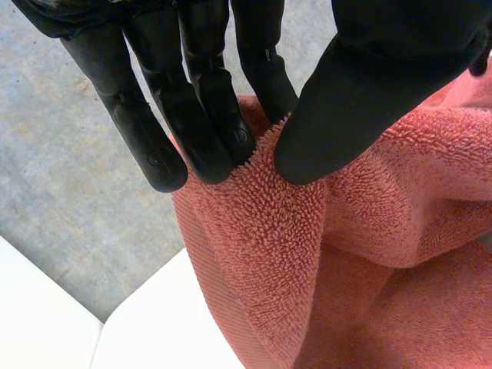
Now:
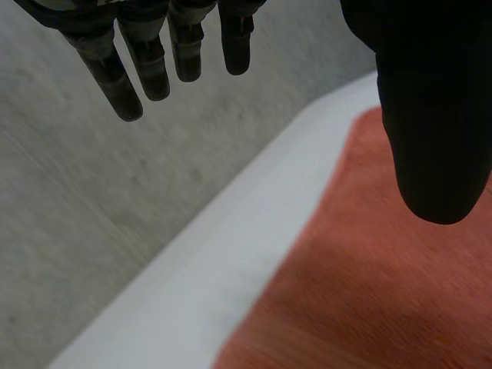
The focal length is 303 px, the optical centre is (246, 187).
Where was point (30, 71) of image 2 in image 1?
out of view
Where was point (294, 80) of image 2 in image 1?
out of view
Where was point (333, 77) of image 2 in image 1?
out of view
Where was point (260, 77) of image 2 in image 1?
out of view
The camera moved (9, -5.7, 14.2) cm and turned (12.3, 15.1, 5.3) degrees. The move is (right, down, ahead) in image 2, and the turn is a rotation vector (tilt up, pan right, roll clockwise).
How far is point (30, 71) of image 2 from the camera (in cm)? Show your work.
Match in image 1: out of view, so can't triangulate
Depth: about 54.7 cm
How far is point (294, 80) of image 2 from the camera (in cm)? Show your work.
Match in image 1: out of view, so can't triangulate
Depth: about 90.1 cm
